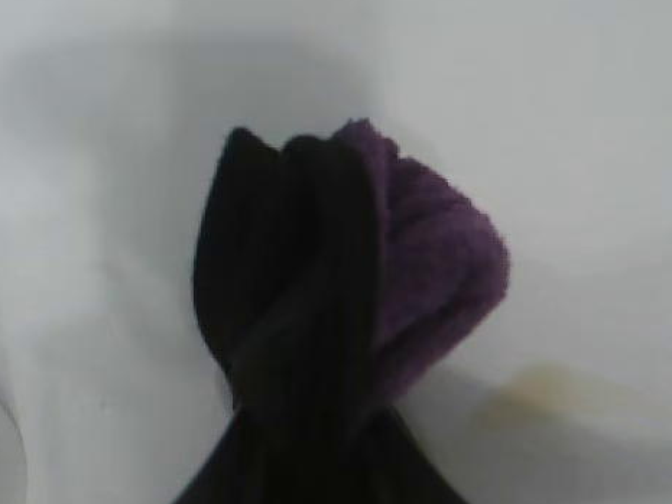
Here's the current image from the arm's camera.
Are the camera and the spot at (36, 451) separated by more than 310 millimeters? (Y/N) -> N.
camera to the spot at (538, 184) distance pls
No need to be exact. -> 151 millimeters.
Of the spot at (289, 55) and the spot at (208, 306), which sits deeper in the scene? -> The spot at (289, 55).
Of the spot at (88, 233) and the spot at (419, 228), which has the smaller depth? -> The spot at (419, 228).
